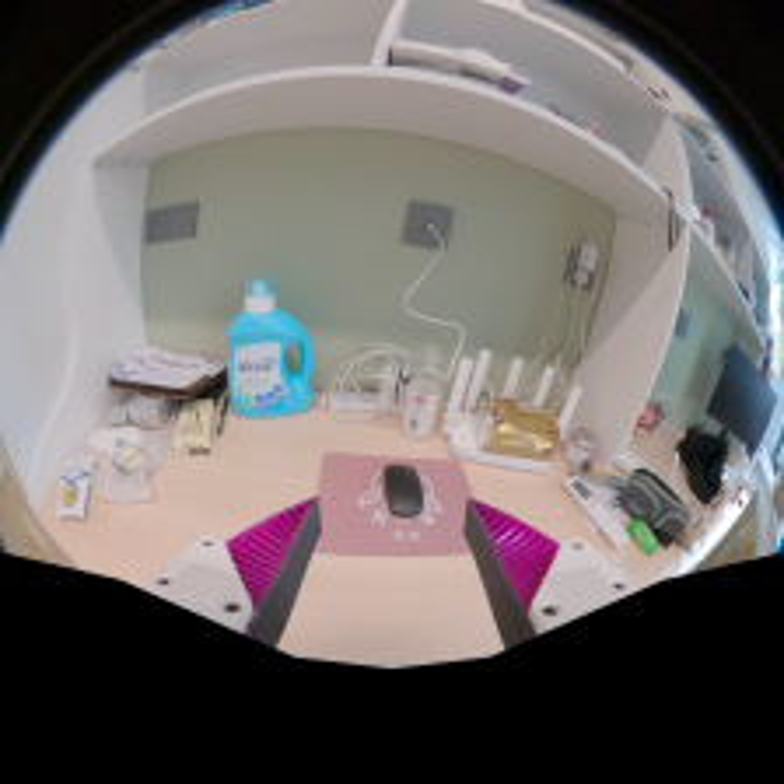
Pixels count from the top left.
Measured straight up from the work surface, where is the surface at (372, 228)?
386 mm
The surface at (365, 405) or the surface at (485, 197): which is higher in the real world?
The surface at (485, 197)
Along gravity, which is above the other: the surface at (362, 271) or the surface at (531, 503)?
The surface at (362, 271)
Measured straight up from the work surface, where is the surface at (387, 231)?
383 mm
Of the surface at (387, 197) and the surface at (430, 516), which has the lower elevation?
The surface at (430, 516)
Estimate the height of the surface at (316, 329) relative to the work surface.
158 mm
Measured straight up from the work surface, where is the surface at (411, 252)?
346 mm
